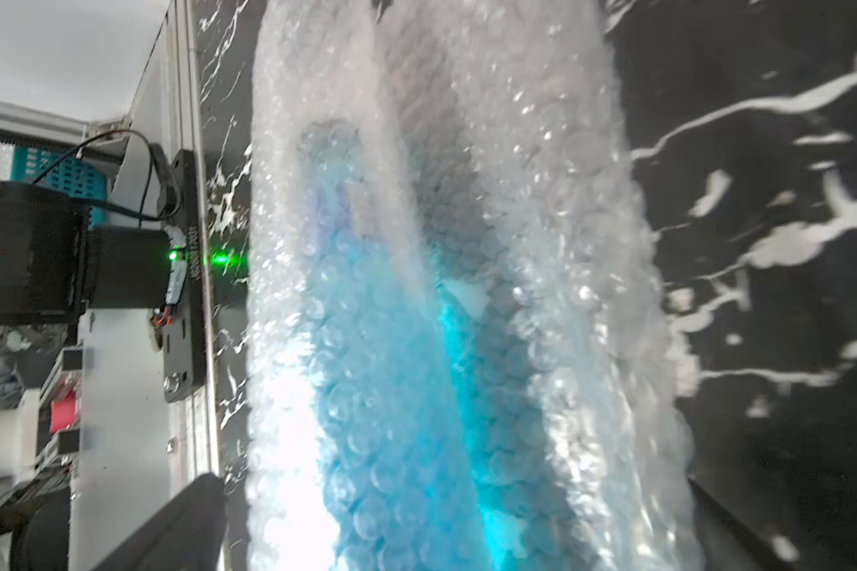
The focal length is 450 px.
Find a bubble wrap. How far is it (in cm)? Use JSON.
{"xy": [532, 449], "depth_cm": 13.3}
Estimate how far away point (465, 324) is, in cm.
15.6
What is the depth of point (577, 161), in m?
0.137
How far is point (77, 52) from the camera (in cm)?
54.8
